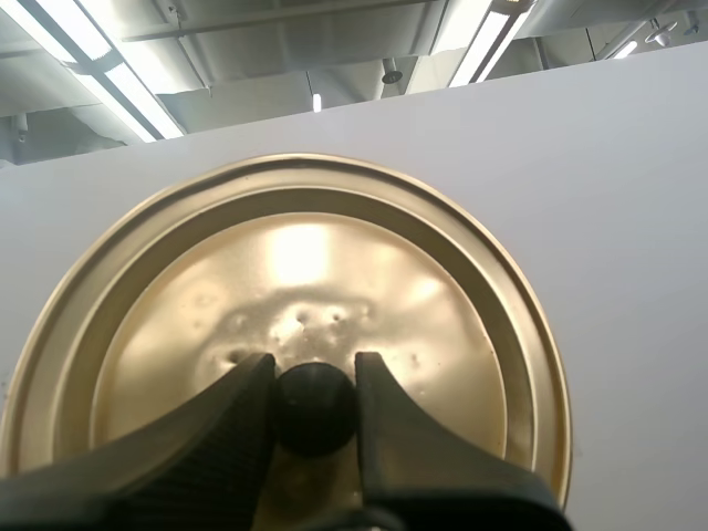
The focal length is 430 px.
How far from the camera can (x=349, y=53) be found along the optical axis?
230.9 cm

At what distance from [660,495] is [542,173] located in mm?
319

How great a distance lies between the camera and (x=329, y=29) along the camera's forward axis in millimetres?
2106

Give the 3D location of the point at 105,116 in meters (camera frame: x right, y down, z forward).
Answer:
(-1.672, -0.965, 2.780)

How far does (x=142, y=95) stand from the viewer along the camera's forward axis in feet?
7.646

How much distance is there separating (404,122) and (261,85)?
272.4cm

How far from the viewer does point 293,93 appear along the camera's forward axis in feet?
9.443

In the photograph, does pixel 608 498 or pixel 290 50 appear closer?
pixel 608 498

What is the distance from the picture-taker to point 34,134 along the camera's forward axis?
8.989ft

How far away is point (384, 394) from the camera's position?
9.6cm

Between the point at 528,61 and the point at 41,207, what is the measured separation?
3.949m

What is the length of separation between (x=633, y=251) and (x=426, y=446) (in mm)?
419

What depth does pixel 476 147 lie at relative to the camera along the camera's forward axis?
1.461 ft

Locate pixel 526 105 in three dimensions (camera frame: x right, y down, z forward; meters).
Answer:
(0.180, -0.174, 0.468)

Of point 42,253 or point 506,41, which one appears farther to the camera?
point 506,41

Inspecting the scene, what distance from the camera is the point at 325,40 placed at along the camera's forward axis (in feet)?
7.154

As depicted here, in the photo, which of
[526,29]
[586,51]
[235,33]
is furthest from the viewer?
[586,51]
